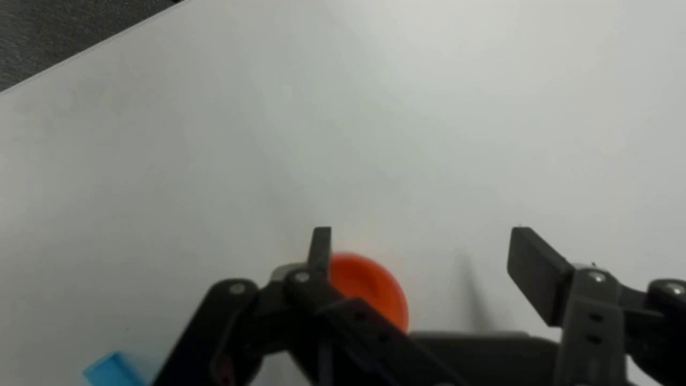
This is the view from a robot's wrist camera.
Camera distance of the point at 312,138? 8.5 in
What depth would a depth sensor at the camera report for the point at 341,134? 8.4 in
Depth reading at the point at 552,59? 8.2 in
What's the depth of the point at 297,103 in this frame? 8.5 in
